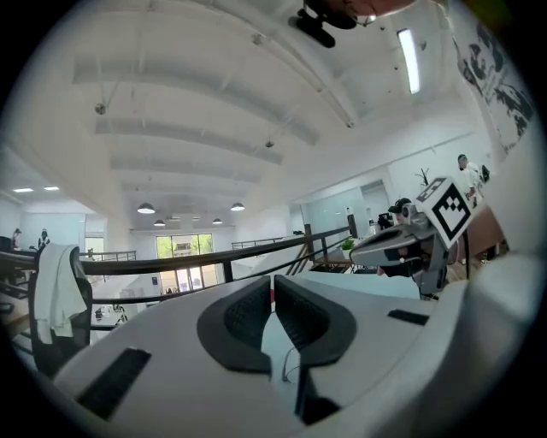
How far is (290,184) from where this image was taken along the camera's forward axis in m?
4.641

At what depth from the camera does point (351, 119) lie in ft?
8.310

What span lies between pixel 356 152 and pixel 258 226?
4750 millimetres

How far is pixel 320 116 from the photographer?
279.8 cm

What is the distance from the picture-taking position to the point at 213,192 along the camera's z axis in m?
5.421

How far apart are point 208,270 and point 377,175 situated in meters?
7.746

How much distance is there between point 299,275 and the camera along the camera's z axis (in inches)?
37.87

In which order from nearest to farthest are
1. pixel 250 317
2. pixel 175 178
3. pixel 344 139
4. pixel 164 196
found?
pixel 250 317 → pixel 344 139 → pixel 175 178 → pixel 164 196

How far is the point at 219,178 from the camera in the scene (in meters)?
4.764

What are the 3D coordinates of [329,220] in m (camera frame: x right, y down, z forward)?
(2.487, 0.228, 5.340)

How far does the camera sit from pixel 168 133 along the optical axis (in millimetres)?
2352

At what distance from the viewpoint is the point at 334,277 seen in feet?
2.509

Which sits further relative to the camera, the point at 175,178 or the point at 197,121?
the point at 175,178

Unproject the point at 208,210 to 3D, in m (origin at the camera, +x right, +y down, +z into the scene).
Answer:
(-3.185, -0.210, 6.084)

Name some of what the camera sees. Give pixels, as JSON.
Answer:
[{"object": "glasses", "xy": [287, 366]}]

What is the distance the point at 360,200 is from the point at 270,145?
410.6 centimetres

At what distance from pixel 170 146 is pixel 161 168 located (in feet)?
3.049

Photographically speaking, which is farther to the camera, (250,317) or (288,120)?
(288,120)
